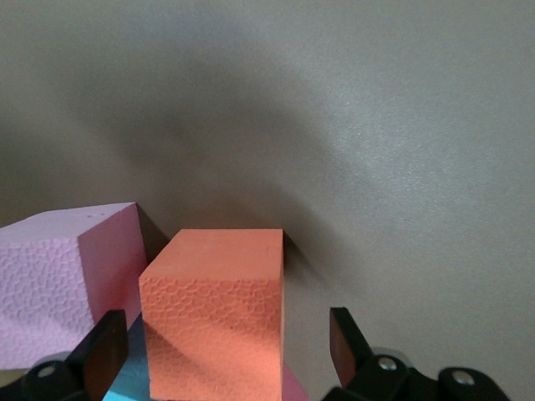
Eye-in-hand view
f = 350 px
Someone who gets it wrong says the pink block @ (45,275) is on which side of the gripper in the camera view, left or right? right
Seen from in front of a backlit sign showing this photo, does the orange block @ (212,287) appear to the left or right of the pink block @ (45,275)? right
